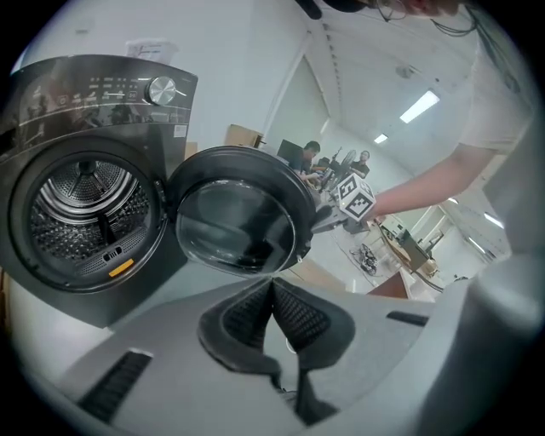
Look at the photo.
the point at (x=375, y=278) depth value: 1698 mm
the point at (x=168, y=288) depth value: 530 mm
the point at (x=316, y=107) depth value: 2738 mm
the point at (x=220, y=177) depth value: 272 mm
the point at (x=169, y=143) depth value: 261 mm
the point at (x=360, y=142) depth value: 4072 mm
